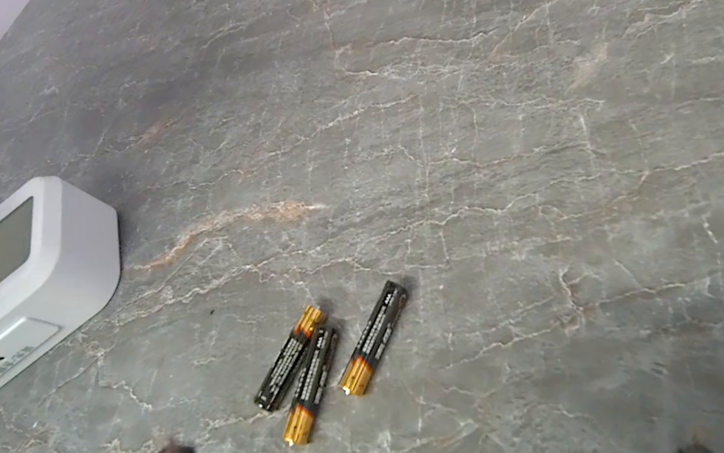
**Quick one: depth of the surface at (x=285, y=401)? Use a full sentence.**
The surface at (x=285, y=401) is at a depth of 249 millimeters.

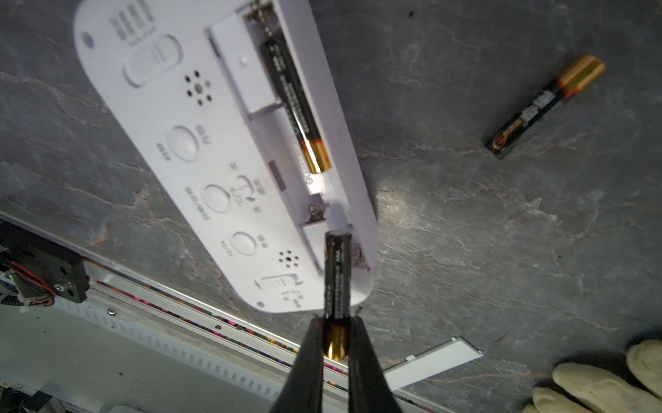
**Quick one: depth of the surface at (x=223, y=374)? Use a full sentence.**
The surface at (x=223, y=374) is at a depth of 282 millimeters.

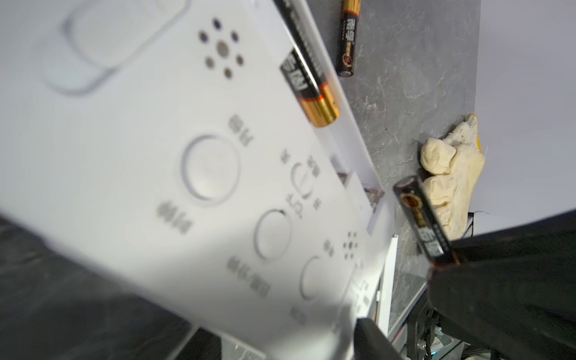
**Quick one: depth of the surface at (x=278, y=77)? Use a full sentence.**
The surface at (x=278, y=77) is at a depth of 62 millimeters.

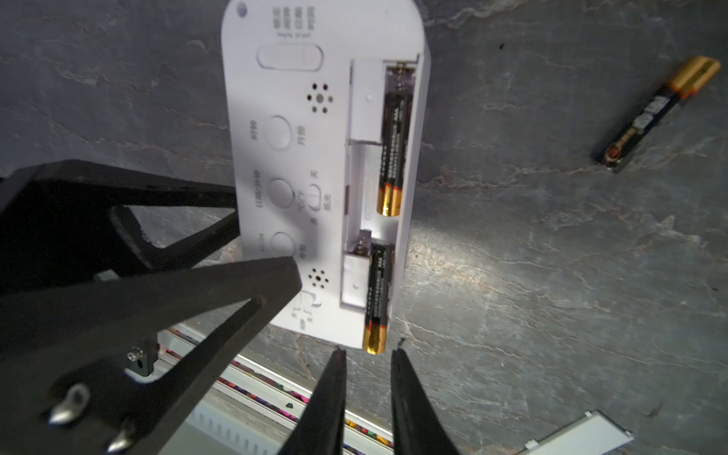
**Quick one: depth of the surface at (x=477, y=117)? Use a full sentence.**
The surface at (x=477, y=117) is at a depth of 122 millimeters.

